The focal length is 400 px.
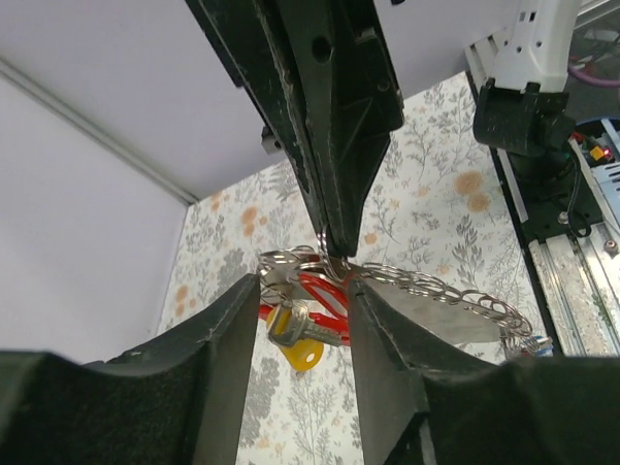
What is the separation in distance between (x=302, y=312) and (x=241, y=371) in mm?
65

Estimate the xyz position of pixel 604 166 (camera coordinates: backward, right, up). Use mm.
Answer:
(-474, 350, 79)

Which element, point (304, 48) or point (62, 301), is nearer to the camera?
point (304, 48)

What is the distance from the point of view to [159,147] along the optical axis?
930mm

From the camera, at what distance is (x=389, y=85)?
0.625ft

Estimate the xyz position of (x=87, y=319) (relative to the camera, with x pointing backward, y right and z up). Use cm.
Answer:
(-75.2, -42.3, -16.4)

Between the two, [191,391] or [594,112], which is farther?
[594,112]

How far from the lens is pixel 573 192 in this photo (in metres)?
0.464

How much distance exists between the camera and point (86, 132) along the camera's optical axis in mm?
868

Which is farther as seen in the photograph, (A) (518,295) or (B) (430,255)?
(B) (430,255)

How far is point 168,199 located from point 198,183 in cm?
8.6

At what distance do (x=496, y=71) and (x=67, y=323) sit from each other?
30.77 inches

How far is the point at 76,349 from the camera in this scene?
719 millimetres

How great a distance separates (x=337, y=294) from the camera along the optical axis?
16.8 centimetres

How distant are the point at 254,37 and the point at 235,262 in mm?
665

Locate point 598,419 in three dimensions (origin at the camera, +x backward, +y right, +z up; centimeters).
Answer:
(-3.2, 2.3, -1.5)

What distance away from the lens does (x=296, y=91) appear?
0.525ft

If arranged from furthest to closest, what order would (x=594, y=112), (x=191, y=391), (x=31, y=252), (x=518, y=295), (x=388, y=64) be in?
(x=31, y=252)
(x=594, y=112)
(x=518, y=295)
(x=388, y=64)
(x=191, y=391)

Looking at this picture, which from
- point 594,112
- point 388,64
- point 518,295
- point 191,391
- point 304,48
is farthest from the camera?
point 594,112

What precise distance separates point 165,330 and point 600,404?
0.878 meters

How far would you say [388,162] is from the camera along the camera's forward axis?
68.8 cm

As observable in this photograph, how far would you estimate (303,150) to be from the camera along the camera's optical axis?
15.9 centimetres

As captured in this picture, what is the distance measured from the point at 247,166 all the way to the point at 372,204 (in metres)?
0.418
